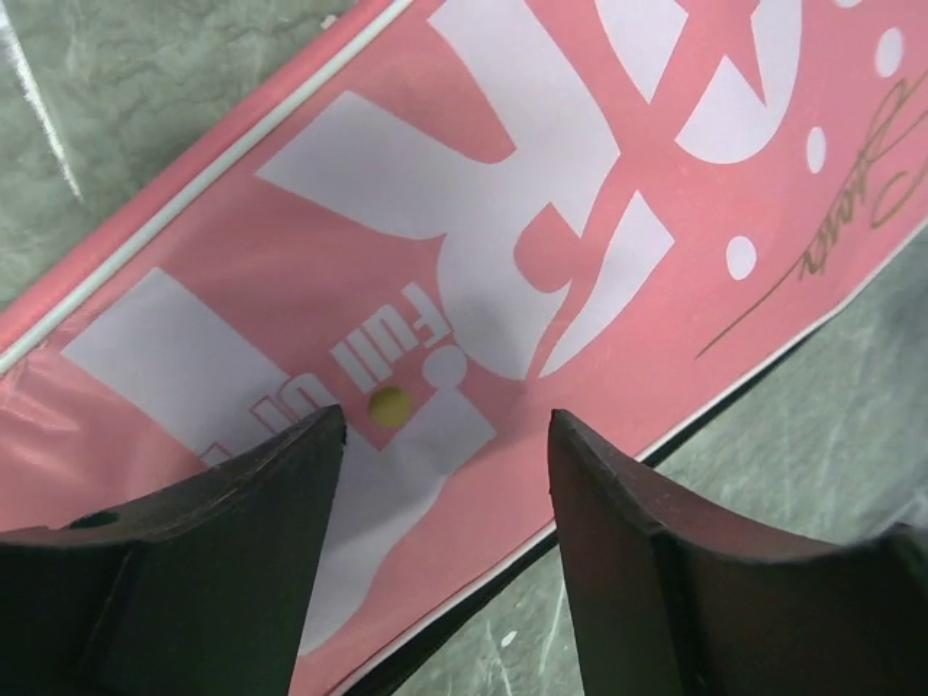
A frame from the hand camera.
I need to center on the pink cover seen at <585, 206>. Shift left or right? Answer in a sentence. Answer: With the gripper as reference, the pink cover seen at <585, 206> sits to the right.
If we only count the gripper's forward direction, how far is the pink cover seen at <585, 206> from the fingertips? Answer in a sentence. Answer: Looking down the gripper's axis, the fingertips are behind the pink cover seen at <585, 206> by 7 centimetres.
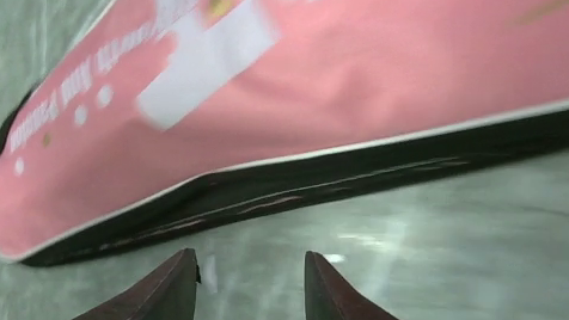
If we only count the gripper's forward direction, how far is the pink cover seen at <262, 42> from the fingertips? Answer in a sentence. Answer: Looking down the gripper's axis, the fingertips are behind the pink cover seen at <262, 42> by 11 centimetres.
